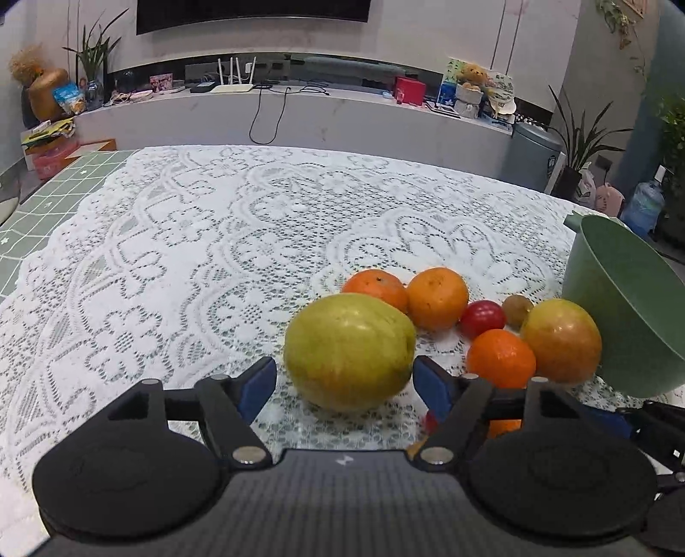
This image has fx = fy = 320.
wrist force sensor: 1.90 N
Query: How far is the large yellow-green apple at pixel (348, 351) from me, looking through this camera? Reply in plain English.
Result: Looks like 14.0 cm.
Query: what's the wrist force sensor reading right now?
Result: 1.90 N
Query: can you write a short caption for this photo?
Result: a black gripper reaches toward a group of fruit on a table covered with white lace.
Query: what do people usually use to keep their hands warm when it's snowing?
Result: gloves or mittens
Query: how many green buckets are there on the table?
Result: there's just one green bucket, over on the right.
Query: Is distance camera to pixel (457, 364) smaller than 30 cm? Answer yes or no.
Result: yes
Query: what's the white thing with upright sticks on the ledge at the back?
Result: it looks like a wifi router with its antennas pointing up.
